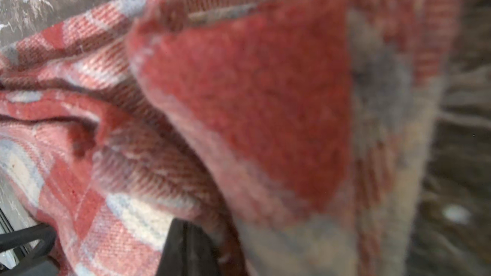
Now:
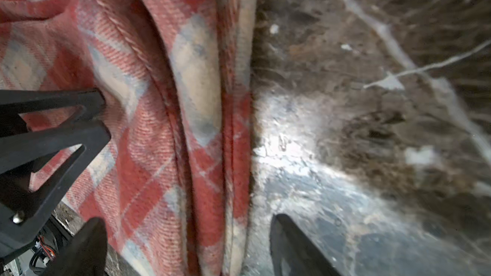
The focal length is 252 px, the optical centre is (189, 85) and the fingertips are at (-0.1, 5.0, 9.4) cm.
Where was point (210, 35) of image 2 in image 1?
[347, 245]
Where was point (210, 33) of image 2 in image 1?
[347, 243]
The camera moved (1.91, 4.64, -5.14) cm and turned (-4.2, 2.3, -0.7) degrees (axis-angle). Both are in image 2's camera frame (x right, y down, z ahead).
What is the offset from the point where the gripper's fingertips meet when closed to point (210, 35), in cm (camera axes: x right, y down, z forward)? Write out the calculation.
In image 1: (347, 245)
Lens distortion: small
Corrected for the turn = (347, 245) rotated by (4.2, -2.3, 0.7) degrees = (325, 219)
Disparity in y = 219 - 35 = 184 px
Pixels from centre = 219 - 85 = 134 px
Depth = (focal length * move down - pixels from centre * move ahead) / disparity = (252 * 4.64 - 134 * (-5.14)) / 184 = (1169.28 - (-688.76)) / 184 = 1858.04 / 184 = 10.1 cm
Right of the camera = (x - centre x) * depth / focal length = (210 - 189) * 10.1 / 252 = 0.8 cm
Down from the camera = (y - centre y) * depth / focal length = (35 - 85) * 10.1 / 252 = -2.0 cm
From the fingertips = (right, down, depth) - fingertips = (0.8, -2.0, 10.1) - (-0.1, 5.0, 9.4) = (0.9, -7.0, 0.7) cm
Between the fingers? no
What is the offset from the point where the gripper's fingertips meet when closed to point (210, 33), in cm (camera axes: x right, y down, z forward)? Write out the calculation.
In image 1: (347, 243)
Lens distortion: small
Corrected for the turn = (347, 243) rotated by (4.2, -2.3, 0.7) degrees = (325, 217)
Disparity in y = 217 - 33 = 184 px
Pixels from centre = 217 - 85 = 132 px
Depth = (focal length * move down - pixels from centre * move ahead) / disparity = (252 * 4.64 - 132 * (-5.14)) / 184 = (1169.28 - (-678.48)) / 184 = 1847.76 / 184 = 10.0 cm
Right of the camera: about 0.8 cm
Down from the camera: about -1.9 cm
From the fingertips = (right, down, depth) - fingertips = (0.8, -1.9, 10.0) - (-0.1, 5.0, 9.4) = (0.9, -6.9, 0.6) cm
Between the fingers? no
